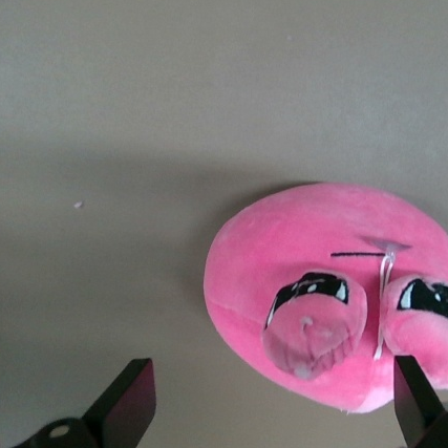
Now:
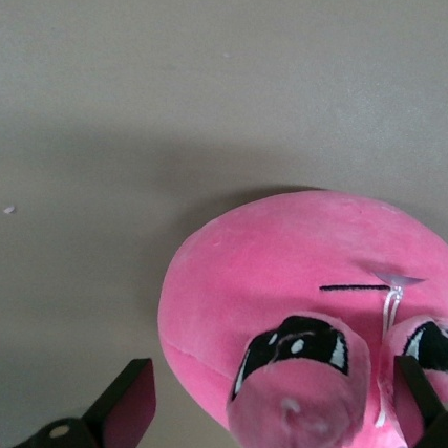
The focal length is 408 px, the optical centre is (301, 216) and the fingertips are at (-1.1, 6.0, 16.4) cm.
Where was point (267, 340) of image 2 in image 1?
[290, 288]
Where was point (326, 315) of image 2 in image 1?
[334, 271]
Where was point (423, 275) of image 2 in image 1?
[413, 245]
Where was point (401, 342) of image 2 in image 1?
[396, 292]
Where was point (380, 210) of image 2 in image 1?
[381, 197]
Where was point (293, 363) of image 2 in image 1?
[308, 296]
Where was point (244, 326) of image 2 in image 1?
[273, 284]
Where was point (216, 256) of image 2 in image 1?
[250, 233]
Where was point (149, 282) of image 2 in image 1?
[190, 265]
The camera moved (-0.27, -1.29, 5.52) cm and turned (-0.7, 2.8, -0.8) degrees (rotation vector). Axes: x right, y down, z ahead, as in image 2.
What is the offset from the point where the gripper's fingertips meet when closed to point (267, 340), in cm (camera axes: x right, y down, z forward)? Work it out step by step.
In image 1: (290, 288)
Lens distortion: small
With the camera's turn undone = (290, 288) rotated by (0.7, -2.8, 0.8) degrees = (269, 283)
Disparity in y = 283 − 340 = -57 px
Pixels from centre = 283 − 216 = 67 px
Depth = (focal length × move down − pixels from centre × move ahead) / disparity = (408 × (-1.29) − 67 × 5.52) / (-57) = (-526.32 − 369.84) / (-57) = -896.16 / (-57) = 15.7 cm
Right of the camera = (x − centre x) × depth / focal length = (267 − 301) × 15.7 / 408 = -1.3 cm
Down from the camera = (y − centre y) × depth / focal length = (340 − 216) × 15.7 / 408 = 4.8 cm
Offset = (right, down, depth) − fingertips = (-1.3, 4.8, 15.7) − (-1.1, 6.0, 16.4) = (-0.2, -1.2, -0.7) cm
If I closed now, would that point be between the fingertips? maybe
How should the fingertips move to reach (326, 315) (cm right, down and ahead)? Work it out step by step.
In image 1: (334, 271)
Lens distortion: small
With the camera's turn undone = (334, 271) rotated by (0.7, -2.8, 0.8) degrees = (313, 266)
Disparity in y = 266 − 315 = -49 px
Pixels from centre = 266 − 216 = 50 px
Depth = (focal length × move down − pixels from centre × move ahead) / disparity = (408 × (-1.29) − 50 × 5.52) / (-49) = (-526.32 − 276) / (-49) = -802.32 / (-49) = 16.4 cm
Right of the camera = (x − centre x) × depth / focal length = (326 − 301) × 16.4 / 408 = 1.0 cm
Down from the camera = (y − centre y) × depth / focal length = (315 − 216) × 16.4 / 408 = 4.0 cm
Offset = (right, down, depth) − fingertips = (1.0, 4.0, 16.4) − (-1.1, 6.0, 16.4) = (2.1, -2.0, 0.0) cm
If I closed now, would that point be between the fingertips? no
